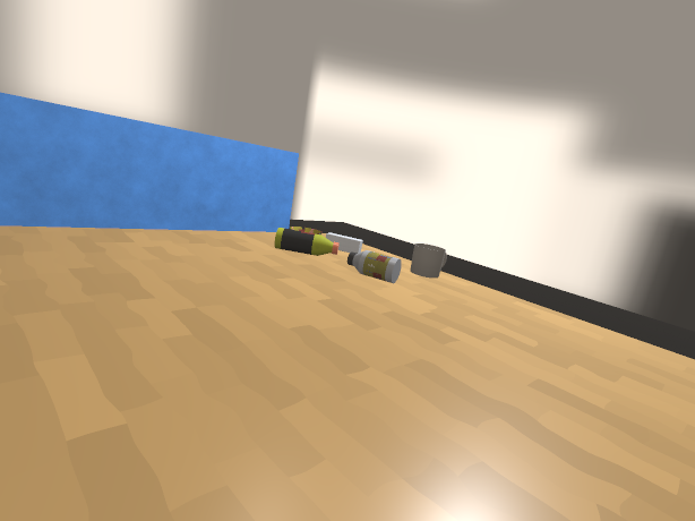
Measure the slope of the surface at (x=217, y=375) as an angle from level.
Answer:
About 0°.
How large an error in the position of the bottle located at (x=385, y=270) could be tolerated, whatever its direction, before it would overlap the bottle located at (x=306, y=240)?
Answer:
About 7.3 cm.
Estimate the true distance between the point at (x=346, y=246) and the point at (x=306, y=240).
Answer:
About 16.3 cm.
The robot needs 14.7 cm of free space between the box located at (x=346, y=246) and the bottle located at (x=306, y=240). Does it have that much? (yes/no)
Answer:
No.
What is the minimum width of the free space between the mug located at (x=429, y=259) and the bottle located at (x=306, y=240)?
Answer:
About 18.7 cm.
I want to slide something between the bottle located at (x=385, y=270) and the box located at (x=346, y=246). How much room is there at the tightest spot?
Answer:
About 17.3 cm.
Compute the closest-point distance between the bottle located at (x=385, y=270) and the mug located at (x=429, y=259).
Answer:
About 10.7 cm.
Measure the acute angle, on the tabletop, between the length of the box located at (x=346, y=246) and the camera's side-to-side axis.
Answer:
About 19°.
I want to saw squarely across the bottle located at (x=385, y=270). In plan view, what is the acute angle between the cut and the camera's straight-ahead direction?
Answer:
About 28°.
